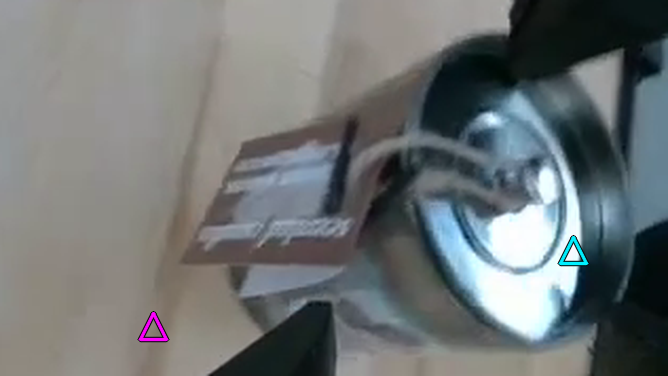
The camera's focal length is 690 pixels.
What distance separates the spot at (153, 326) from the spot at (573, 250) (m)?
0.147 m

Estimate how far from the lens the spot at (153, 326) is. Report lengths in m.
0.243 m

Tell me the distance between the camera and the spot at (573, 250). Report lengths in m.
0.168 m

